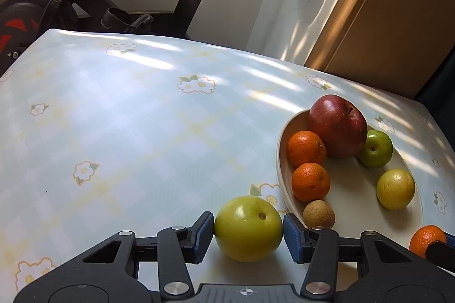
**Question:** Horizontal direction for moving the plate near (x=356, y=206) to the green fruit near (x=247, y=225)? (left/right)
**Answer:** left

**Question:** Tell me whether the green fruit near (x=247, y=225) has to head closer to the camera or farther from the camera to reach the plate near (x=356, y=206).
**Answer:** farther

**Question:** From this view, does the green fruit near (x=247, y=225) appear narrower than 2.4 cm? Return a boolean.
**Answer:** false

